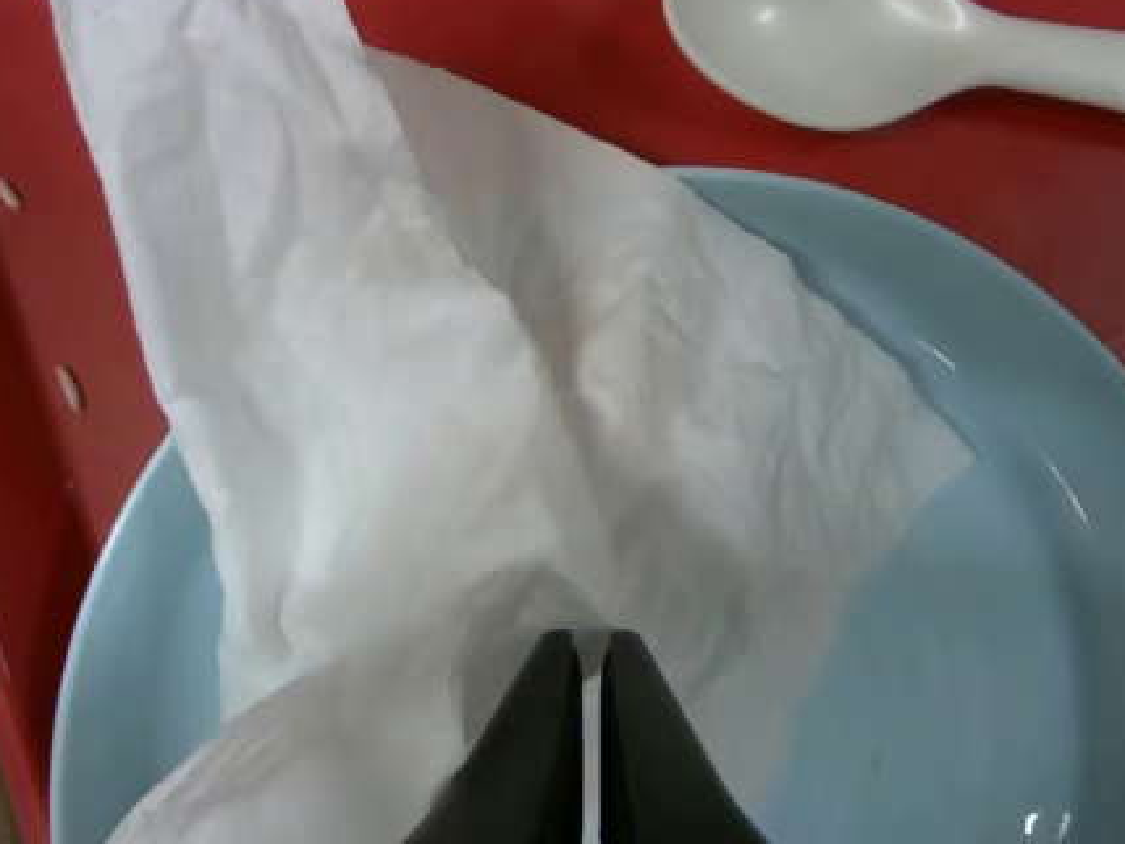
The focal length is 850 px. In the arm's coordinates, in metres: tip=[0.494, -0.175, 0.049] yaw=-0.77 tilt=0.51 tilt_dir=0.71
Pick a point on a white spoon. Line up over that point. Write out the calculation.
White spoon: pixel (827, 32)
Going straight down, the gripper lands at: (584, 626)
Error right in the picture ≈ 0.040 m
Error up in the picture ≈ 0.094 m
Picture right, in the arm's axes = (cos(yaw), sin(yaw)) = (cos(-0.77), sin(-0.77)) = (0.718, -0.696)
Picture up, in the arm's axes = (-sin(yaw), cos(yaw)) = (0.696, 0.718)
Move = error right × picture right + error up × picture up = 0.040 × (0.718, -0.696) + 0.094 × (0.696, 0.718) = (0.094, 0.040) m
Goal = tip + move = (0.494, -0.175) + (0.094, 0.040) = (0.588, -0.135) m
Distance to move = √(0.094² + 0.040²) = 0.102 m
Lined up before the move (within 0.02 m)? 0.102 ≥ 0.02, so no
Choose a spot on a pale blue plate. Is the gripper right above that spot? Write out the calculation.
Pale blue plate: pixel (1037, 709)
Going straight down, the gripper lands at: (584, 626)
Error right in the picture ≈ 0.080 m
Error up in the picture ≈ -0.021 m
Picture right, in the arm's axes = (cos(yaw), sin(yaw)) = (cos(-0.77), sin(-0.77)) = (0.718, -0.696)
Picture up, in the arm's axes = (-sin(yaw), cos(yaw)) = (0.696, 0.718)
Move = error right × picture right + error up × picture up = 0.080 × (0.718, -0.696) + (-0.021) × (0.696, 0.718) = (0.043, -0.071) m
Goal = tip + move = (0.494, -0.175) + (0.043, -0.071) = (0.537, -0.246) m
Distance to move = √(0.043² + (-0.071)²) = 0.083 m
Lined up (within 0.02 m)? 0.083 ≥ 0.02, so no
